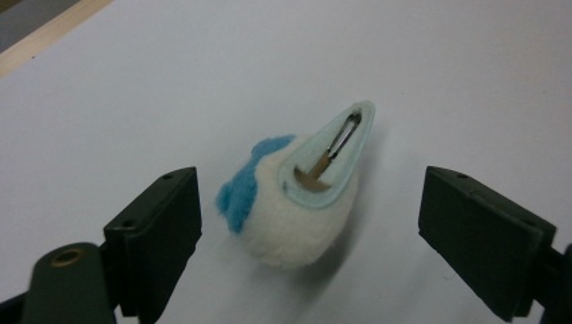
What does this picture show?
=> A fuzzy white and blue ornament with a pale blue snap hair clip attached lies on a white surface between two dark gripper jaws.
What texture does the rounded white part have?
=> Soft and fuzzy
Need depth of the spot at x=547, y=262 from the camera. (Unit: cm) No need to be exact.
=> About 6 centimeters from the camera.
